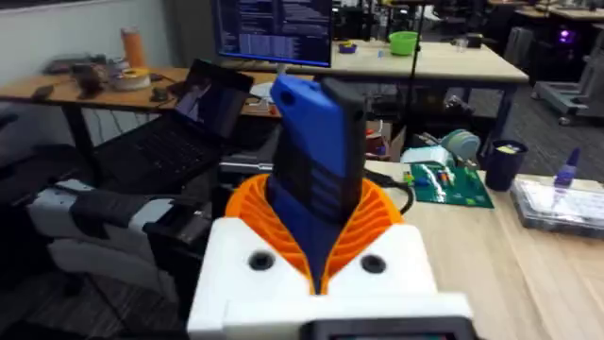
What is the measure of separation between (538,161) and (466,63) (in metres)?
1.07

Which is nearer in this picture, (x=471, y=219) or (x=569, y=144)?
(x=471, y=219)

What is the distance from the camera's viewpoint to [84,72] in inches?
74.05

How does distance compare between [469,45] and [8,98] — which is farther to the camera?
[469,45]

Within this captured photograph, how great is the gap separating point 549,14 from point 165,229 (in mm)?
5827

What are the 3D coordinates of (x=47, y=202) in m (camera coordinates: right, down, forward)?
(-0.300, 0.043, 0.400)

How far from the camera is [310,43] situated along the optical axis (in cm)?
147.1

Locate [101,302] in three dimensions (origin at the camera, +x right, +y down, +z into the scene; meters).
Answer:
(-0.936, 0.628, 1.577)

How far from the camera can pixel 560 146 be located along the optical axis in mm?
2945

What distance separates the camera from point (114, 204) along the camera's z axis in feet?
1.28

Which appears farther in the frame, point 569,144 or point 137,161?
point 569,144

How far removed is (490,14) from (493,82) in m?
4.30

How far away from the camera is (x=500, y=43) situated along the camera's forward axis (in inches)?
219.19

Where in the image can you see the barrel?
(316, 142)

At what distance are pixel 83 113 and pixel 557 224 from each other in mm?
2840

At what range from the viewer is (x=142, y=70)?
1.90m

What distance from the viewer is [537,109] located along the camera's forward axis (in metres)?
3.71

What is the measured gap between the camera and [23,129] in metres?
2.08
